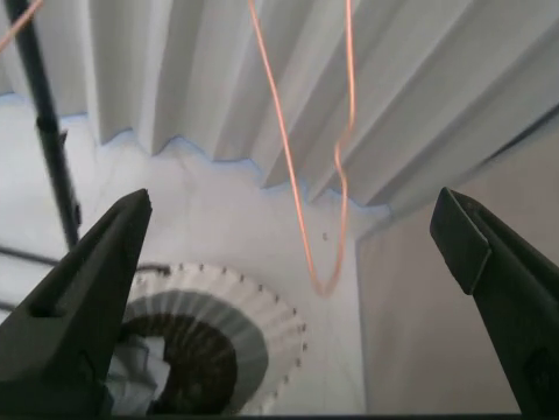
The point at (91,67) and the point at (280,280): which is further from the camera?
The point at (280,280).
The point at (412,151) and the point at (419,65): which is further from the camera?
The point at (412,151).
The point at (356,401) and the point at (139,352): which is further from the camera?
The point at (356,401).
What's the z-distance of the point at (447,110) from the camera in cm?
109.4cm.
